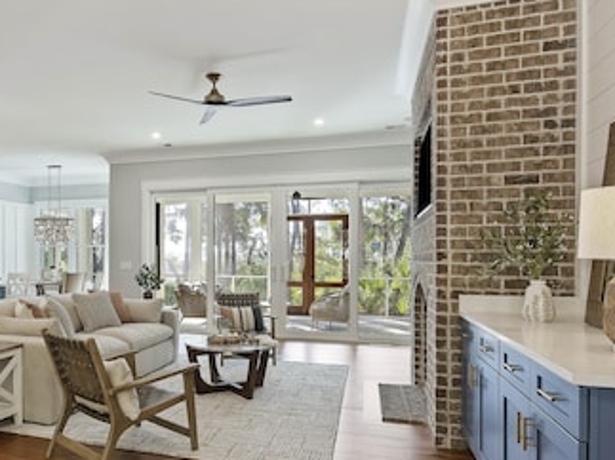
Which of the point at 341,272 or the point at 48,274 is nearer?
the point at 341,272

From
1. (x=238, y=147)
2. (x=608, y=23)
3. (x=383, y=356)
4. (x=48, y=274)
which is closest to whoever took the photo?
(x=608, y=23)

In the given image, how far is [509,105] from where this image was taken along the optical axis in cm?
360

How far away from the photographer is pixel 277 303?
7.98 meters

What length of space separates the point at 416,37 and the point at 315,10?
0.90 meters

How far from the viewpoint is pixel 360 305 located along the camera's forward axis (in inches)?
315

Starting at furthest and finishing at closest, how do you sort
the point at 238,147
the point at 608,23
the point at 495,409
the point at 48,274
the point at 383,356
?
the point at 48,274
the point at 238,147
the point at 383,356
the point at 608,23
the point at 495,409

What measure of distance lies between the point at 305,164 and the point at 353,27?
3788 mm

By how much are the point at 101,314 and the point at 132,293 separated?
132 inches

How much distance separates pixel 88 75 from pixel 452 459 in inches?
171

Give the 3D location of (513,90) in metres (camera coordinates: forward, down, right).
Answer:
(3.60, -0.82, 1.18)

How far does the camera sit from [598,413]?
5.61 feet

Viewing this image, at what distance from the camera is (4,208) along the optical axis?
9.85m

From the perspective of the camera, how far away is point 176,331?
5644 mm

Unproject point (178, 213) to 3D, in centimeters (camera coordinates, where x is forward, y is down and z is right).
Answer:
(850, -26, -212)

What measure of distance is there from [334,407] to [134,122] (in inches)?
170

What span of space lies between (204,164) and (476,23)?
5.27 m

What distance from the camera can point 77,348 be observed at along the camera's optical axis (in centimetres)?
271

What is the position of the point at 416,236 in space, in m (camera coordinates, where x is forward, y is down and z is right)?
(4.98, 0.08, 0.90)

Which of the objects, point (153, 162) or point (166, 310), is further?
point (153, 162)

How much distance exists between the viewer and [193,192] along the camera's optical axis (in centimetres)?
832

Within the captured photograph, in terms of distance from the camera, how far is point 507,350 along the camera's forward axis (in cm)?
250

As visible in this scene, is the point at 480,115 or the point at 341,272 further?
the point at 341,272
